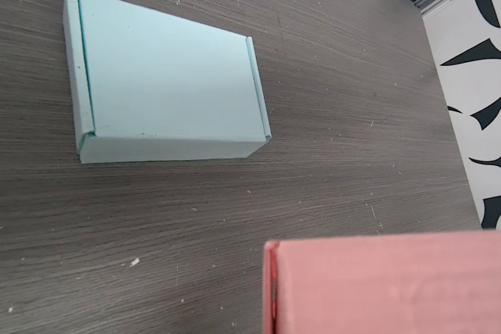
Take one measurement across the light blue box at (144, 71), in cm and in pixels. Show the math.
Actual span ≈ 15.7 cm
Edge pixels: (70, 74), (257, 69)
Apparent span = sqrt((257 - 70)^2 + (74 - 69)^2) = 187 px
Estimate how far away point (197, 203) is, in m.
0.274
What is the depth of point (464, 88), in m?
0.733
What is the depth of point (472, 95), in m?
0.721
